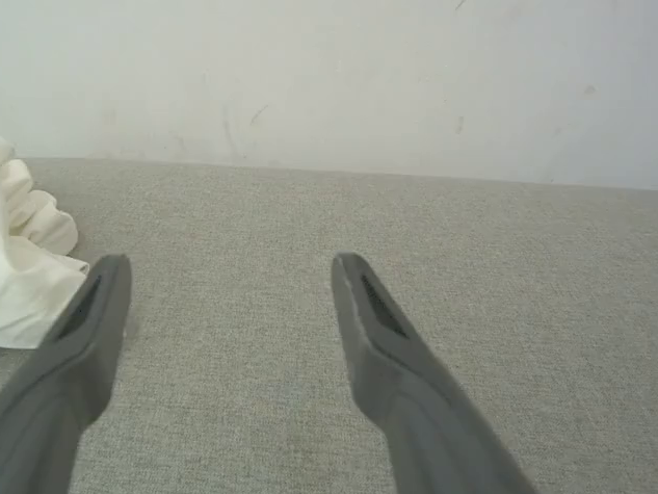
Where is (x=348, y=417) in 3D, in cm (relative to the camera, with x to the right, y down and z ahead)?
(0.8, 7.9, 24.3)

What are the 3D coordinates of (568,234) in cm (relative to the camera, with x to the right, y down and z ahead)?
(17.0, -0.9, 39.4)

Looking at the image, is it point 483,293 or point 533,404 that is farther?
point 483,293

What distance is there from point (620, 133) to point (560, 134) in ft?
0.209

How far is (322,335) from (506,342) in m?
0.098

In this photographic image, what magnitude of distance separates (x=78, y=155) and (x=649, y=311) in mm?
608

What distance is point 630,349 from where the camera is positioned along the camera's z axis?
29.4cm

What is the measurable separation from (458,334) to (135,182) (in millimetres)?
293

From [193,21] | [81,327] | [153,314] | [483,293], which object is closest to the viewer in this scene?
[81,327]

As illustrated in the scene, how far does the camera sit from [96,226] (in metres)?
0.357

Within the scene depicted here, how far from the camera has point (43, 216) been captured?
30.4 cm

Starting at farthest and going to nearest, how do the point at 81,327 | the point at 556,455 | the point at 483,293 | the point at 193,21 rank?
the point at 193,21 > the point at 483,293 > the point at 556,455 > the point at 81,327

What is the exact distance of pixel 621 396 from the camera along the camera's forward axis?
26.8 centimetres

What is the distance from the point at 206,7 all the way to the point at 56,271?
39.2 cm

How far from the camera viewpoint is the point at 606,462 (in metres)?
0.239

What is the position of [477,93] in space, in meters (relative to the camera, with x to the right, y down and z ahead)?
(0.161, -0.169, 0.584)

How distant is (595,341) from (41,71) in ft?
1.980

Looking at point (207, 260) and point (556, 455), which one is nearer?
point (556, 455)

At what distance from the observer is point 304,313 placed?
0.294 m

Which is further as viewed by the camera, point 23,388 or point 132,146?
point 132,146

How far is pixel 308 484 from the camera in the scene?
0.711ft

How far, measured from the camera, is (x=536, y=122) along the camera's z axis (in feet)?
1.984

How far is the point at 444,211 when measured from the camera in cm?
40.8
